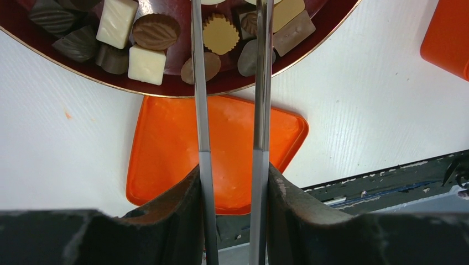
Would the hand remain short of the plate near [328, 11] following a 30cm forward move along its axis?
No

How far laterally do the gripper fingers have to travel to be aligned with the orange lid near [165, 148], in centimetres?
Left by 8.0cm

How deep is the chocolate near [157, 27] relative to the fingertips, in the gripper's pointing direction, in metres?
Approximately 0.094m

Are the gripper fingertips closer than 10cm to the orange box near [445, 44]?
No

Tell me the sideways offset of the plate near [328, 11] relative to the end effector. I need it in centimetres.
Right by 7.7cm

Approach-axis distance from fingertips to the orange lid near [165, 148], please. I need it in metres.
Approximately 0.077m

